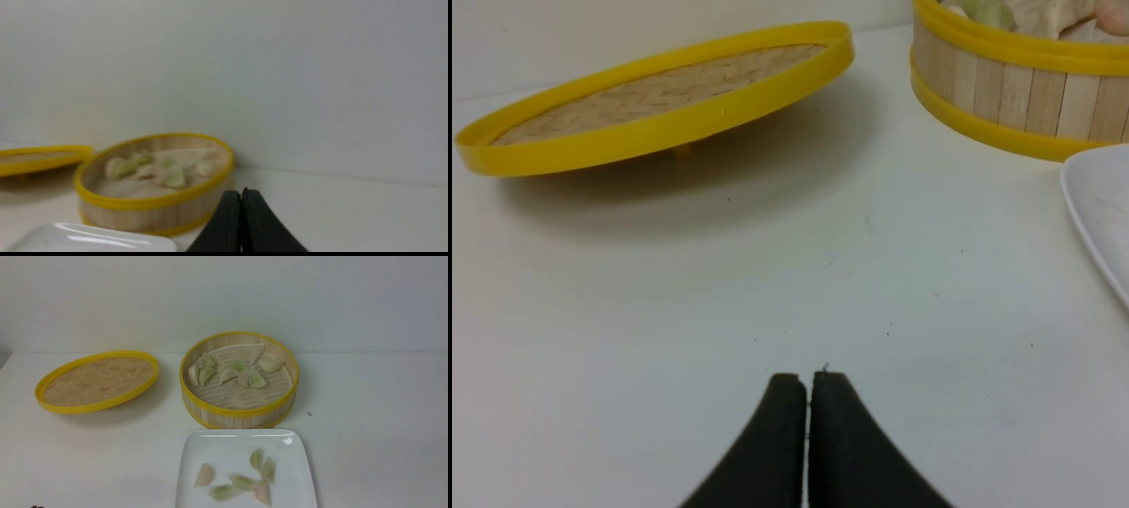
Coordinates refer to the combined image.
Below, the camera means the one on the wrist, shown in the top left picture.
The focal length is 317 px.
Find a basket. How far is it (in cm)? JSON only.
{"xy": [154, 213], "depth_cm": 45.6}
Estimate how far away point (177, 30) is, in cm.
61.2
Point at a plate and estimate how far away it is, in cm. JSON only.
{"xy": [91, 240], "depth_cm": 45.9}
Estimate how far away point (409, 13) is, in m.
0.48
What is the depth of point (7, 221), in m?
0.52
